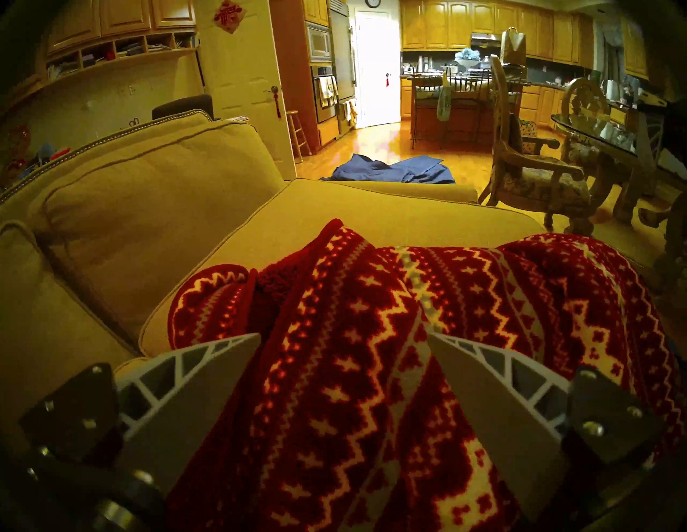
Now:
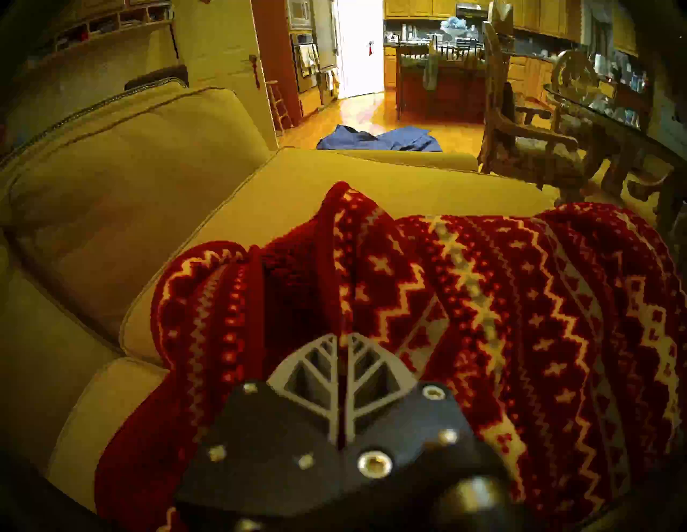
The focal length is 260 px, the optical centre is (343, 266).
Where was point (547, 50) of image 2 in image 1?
[561, 78]
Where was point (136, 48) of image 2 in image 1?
[163, 73]
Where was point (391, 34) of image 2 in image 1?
[407, 66]
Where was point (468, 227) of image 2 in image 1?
[428, 256]
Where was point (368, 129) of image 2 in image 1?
[384, 158]
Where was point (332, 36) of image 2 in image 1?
[351, 68]
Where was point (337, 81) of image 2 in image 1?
[354, 111]
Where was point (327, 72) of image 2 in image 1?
[345, 103]
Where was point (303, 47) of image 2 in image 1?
[322, 79]
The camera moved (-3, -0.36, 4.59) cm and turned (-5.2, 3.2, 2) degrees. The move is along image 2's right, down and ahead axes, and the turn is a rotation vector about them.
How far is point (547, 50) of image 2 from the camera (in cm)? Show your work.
Same point in image 1: (561, 78)
Lens distortion: too large to triangulate
Estimated depth ≈ 339.9 cm
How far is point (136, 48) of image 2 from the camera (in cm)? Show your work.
Same point in image 1: (163, 73)
Lens distortion: too large to triangulate
Estimated depth ≈ 144.9 cm
